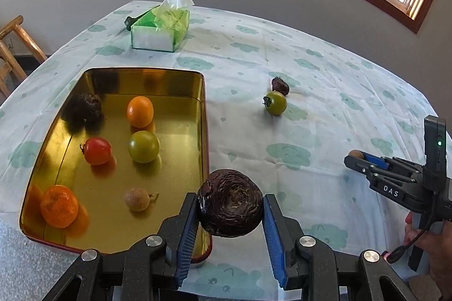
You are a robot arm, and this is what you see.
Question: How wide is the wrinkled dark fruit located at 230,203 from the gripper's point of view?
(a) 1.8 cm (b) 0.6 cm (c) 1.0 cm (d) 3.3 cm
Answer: d

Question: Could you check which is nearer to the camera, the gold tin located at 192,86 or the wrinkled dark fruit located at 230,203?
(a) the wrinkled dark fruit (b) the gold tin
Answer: a

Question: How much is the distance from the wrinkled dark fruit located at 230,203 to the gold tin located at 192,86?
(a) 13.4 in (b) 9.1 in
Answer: b

